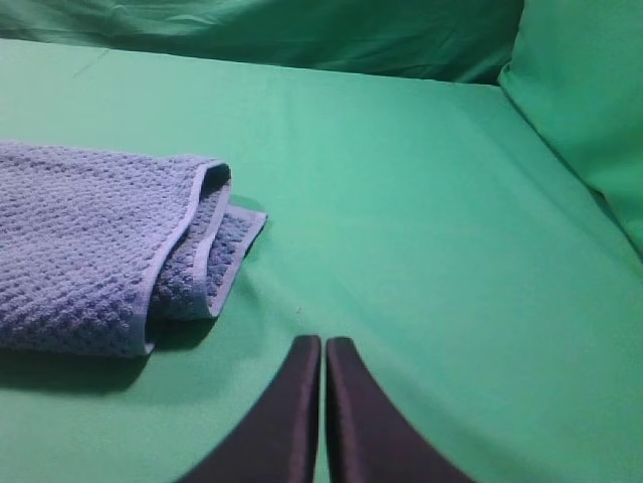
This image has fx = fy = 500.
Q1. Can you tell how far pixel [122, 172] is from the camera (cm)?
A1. 36.9 centimetres

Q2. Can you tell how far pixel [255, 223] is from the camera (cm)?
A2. 37.3 centimetres

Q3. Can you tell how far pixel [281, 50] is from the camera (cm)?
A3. 69.6 centimetres

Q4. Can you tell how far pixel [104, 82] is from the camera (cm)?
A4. 58.7 centimetres

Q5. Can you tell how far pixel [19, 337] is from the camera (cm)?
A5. 25.7 centimetres

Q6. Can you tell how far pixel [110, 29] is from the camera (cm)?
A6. 70.5 centimetres

